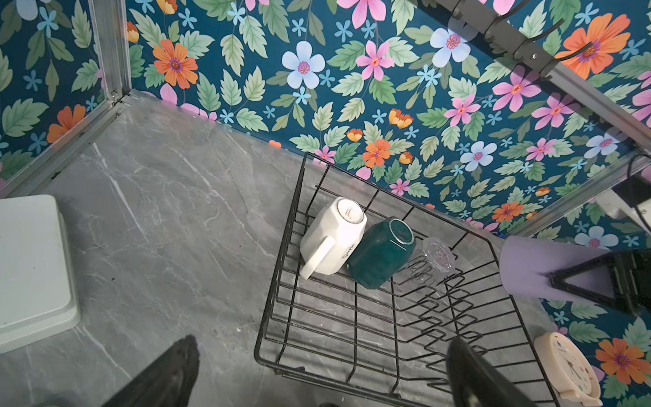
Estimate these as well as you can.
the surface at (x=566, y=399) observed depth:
53.1 cm
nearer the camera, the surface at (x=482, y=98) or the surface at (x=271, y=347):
The surface at (x=271, y=347)
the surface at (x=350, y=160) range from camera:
69.6 cm
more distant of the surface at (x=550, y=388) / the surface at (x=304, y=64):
The surface at (x=304, y=64)
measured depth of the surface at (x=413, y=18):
48.5 cm
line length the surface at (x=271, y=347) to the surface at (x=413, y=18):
58.1 cm
